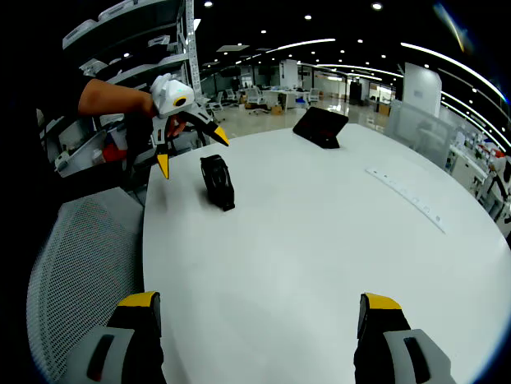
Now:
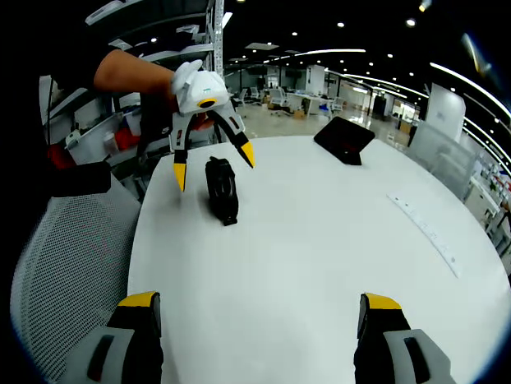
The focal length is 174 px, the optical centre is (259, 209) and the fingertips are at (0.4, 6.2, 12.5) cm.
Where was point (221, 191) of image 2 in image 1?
[218, 181]
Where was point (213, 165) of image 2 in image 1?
[207, 160]
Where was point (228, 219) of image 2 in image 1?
[227, 205]
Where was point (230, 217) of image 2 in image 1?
[228, 202]
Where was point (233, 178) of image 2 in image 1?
[227, 169]
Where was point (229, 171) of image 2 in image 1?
[223, 163]
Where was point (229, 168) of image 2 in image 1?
[222, 161]
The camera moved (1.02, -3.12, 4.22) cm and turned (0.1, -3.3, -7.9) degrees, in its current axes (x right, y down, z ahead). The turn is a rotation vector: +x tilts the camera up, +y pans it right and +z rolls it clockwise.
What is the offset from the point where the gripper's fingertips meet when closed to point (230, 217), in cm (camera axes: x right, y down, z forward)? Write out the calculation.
Match in image 1: (228, 202)
Lens distortion: small
Corrected for the turn = (228, 202) rotated by (-0.1, 3.3, 7.9) degrees = (239, 199)
Parallax in y = 199 - 217 = -18 px
Pixels from centre = 199 - 209 = -10 px
Depth = (focal length × move down - pixels from centre × move ahead) / parallax = (174 × (-3.12) - (-10) × 4.22) / (-18) = (-542.88 - (-42.2)) / (-18) = -500.68 / (-18) = 27.8 cm
Right of the camera = (x - centre x) × depth / focal length = (230 - 259) × 27.8 / 174 = -4.6 cm
Down from the camera = (y - centre y) × depth / focal length = (217 - 209) × 27.8 / 174 = 1.3 cm
Offset = (right, down, depth) - fingertips = (-4.6, 1.3, 27.8) - (0.4, 6.2, 12.5) = (-5.0, -4.9, 15.3) cm
Is that point where the fingertips would close? no
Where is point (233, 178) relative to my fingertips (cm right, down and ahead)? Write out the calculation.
Match in image 1: (227, 169)
Lens distortion: too large to triangulate
Depth ≈ 27.7 cm
Right of the camera = (x - centre x) × depth / focal length = (233 - 259) × 27.7 / 174 = -4.1 cm
Down from the camera = (y - centre y) × depth / focal length = (178 - 209) × 27.7 / 174 = -4.9 cm
Offset = (right, down, depth) - fingertips = (-4.1, -4.9, 27.7) - (0.4, 6.2, 12.5) = (-4.5, -11.1, 15.2) cm
Is that point where the fingertips would close? no
